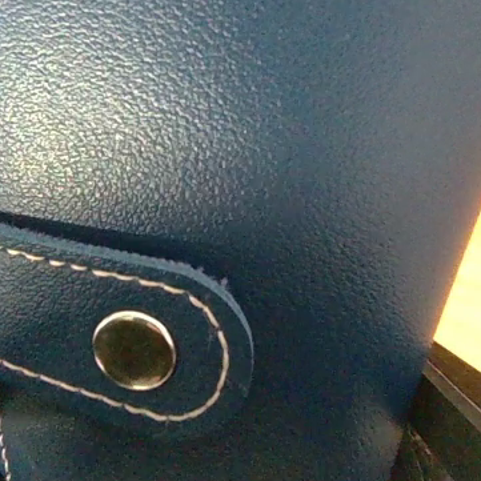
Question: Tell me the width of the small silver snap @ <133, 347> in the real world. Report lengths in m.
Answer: 0.010

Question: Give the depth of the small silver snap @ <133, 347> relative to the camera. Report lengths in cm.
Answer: 6.0

